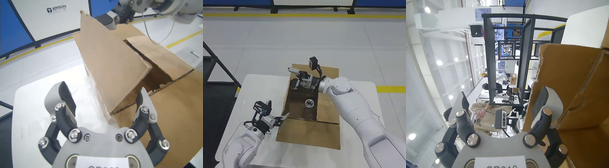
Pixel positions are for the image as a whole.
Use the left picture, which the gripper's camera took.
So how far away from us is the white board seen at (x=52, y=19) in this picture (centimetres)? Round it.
About 155 centimetres.
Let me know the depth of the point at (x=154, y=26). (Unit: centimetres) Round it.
Roughly 224 centimetres from the viewpoint.
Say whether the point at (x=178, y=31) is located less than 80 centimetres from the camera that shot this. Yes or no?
No.
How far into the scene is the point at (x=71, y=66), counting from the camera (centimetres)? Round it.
About 132 centimetres from the camera.
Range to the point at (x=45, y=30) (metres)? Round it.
I'd estimate 1.63 metres.
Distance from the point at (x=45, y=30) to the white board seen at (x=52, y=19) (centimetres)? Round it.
That's roughly 29 centimetres.
